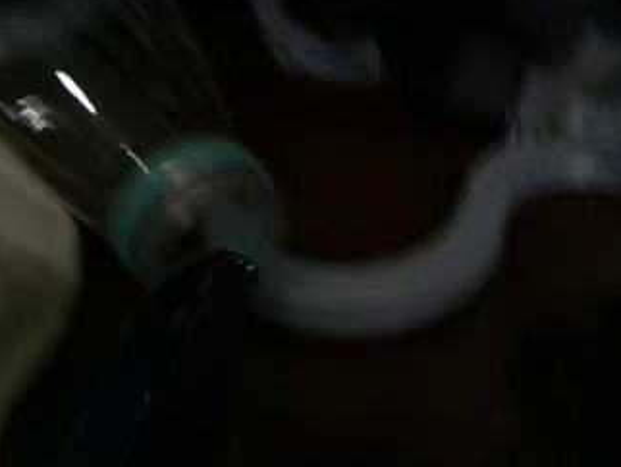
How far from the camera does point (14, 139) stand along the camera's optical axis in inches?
6.57

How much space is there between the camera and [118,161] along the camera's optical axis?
0.534 feet

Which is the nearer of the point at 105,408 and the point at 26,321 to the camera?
the point at 105,408

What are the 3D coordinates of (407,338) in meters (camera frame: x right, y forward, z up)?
(0.022, 0.173, -0.023)

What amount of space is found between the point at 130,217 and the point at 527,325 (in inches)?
3.41

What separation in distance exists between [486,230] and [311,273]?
0.042 metres

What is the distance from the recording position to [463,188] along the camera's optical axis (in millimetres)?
196

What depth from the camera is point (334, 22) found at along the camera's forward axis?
0.763 feet

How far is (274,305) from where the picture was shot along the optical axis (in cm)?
17.4

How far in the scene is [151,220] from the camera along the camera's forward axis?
16.0 centimetres

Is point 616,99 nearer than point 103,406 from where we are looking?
No

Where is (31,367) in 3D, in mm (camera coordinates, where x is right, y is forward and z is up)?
(-55, 166, -26)

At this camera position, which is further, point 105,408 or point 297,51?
point 297,51

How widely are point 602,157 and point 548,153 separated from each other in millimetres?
14

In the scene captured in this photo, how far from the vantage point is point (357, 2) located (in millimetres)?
222

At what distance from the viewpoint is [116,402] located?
0.251ft

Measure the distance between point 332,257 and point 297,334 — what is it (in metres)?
0.021

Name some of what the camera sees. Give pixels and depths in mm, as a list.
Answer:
- bent white tube (438, 259): 176 mm
- teal cap (188, 201): 161 mm
